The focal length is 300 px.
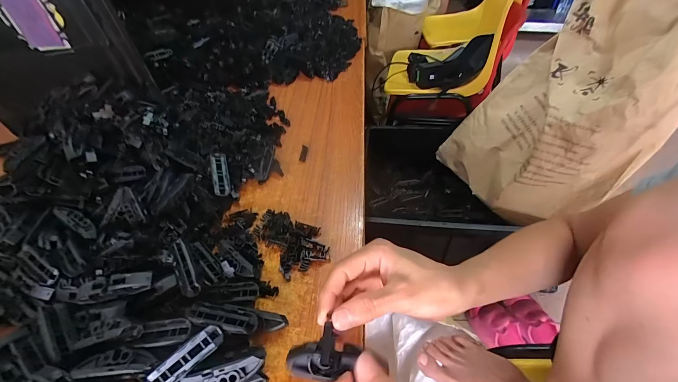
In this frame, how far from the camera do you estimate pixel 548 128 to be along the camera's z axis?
0.64 m

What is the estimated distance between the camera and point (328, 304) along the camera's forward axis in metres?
0.22

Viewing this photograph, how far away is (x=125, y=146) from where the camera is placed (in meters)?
0.46

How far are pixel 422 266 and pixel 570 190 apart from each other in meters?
0.68

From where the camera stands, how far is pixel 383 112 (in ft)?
4.82

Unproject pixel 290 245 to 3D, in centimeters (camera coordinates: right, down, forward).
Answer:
(-5.9, 6.6, 36.1)

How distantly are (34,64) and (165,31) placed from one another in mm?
374

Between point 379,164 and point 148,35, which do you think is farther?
point 379,164

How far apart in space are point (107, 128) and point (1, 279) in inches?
9.09

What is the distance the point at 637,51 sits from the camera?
573 mm

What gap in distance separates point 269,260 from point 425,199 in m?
0.61

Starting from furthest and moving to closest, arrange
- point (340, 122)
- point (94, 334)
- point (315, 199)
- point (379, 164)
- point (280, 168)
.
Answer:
point (379, 164) > point (340, 122) > point (280, 168) > point (315, 199) > point (94, 334)

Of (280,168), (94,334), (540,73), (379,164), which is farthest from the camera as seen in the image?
(379,164)

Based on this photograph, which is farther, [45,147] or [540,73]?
[540,73]

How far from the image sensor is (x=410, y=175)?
1032 mm

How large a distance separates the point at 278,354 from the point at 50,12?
2.010 ft

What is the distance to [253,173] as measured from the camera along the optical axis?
0.45 meters

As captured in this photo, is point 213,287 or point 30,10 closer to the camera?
point 213,287

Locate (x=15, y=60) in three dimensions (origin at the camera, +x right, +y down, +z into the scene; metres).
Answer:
(-0.548, -0.220, 0.500)

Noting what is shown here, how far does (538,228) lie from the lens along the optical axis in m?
0.33

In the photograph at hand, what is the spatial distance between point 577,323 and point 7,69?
0.87m

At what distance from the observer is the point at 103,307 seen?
0.961 feet

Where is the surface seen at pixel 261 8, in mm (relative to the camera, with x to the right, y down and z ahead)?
(-257, -605, 979)
